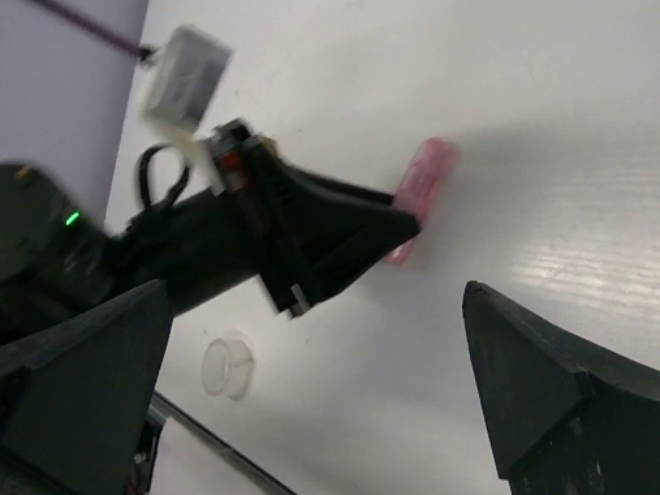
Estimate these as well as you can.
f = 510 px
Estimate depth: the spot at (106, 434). 4.4in
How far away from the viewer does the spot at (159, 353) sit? 5.6in
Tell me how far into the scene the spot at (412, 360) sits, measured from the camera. 12.2in
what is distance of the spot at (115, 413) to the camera 4.5in
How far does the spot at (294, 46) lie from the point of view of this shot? 18.2in
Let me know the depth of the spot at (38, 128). 31.2in
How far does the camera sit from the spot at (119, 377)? 4.6in
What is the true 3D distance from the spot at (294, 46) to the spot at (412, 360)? 12.1in
